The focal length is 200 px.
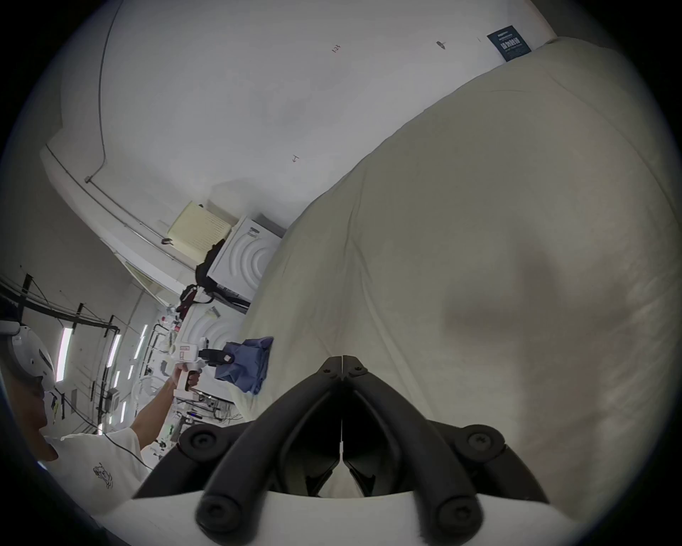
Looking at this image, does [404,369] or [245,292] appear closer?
[404,369]

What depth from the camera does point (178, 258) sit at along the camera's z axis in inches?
66.63

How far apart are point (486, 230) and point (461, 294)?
93 mm

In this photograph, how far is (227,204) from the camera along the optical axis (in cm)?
151.0

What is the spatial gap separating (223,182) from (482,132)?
64.38 inches

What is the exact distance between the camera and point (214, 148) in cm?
103.9

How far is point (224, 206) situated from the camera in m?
1.536

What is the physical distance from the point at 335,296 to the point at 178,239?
1.494 meters

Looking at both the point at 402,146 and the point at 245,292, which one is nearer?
the point at 402,146

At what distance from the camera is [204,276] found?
112.6 centimetres

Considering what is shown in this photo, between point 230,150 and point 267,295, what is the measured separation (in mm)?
1011

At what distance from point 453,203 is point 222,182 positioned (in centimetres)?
162.5

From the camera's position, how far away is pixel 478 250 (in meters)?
0.213

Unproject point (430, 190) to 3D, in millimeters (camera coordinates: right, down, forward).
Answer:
(171, -157, 340)

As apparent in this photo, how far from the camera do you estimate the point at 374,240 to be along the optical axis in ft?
1.353

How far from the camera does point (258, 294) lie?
1.099m

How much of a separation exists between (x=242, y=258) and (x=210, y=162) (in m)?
0.795

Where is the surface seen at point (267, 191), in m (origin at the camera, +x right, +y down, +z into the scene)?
(-0.534, -0.591, 1.324)

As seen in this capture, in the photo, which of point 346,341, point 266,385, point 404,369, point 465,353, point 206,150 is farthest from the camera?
point 206,150

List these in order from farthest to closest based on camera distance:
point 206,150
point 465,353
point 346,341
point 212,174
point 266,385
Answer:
1. point 212,174
2. point 206,150
3. point 266,385
4. point 346,341
5. point 465,353

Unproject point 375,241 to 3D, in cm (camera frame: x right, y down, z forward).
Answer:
(7.1, -6.6, 40.9)

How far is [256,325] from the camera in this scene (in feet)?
2.733

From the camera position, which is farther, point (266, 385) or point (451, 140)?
point (266, 385)
